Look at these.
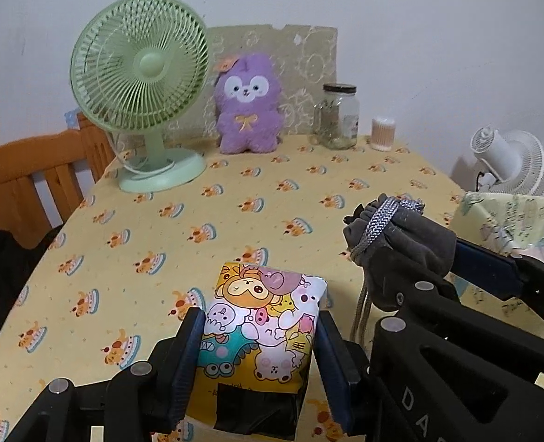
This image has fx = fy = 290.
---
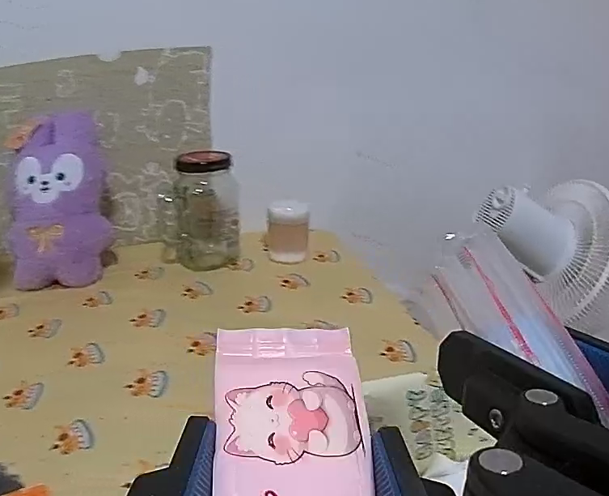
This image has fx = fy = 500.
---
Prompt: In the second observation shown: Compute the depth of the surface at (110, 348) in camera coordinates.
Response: About 0.452 m.

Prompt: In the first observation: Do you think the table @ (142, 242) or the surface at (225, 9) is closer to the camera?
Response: The table @ (142, 242).

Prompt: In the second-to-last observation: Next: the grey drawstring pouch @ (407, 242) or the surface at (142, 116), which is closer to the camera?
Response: The grey drawstring pouch @ (407, 242).

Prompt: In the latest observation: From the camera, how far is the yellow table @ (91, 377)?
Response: About 0.410 m.

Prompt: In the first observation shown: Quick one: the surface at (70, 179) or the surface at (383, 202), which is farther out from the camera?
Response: The surface at (70, 179).

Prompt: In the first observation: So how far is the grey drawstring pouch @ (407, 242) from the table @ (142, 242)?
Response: About 0.310 m.

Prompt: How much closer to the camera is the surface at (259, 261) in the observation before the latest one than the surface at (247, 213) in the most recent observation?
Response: 0.439 m.

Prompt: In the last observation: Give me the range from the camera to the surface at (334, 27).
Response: About 0.681 m.

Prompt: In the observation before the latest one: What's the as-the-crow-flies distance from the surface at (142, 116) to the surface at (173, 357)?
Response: About 0.374 m.

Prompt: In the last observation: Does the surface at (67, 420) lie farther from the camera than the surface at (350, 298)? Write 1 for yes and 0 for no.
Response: 0

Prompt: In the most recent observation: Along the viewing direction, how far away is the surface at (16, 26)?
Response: About 0.533 m.

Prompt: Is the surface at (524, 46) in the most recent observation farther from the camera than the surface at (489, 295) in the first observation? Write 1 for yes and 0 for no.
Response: 1

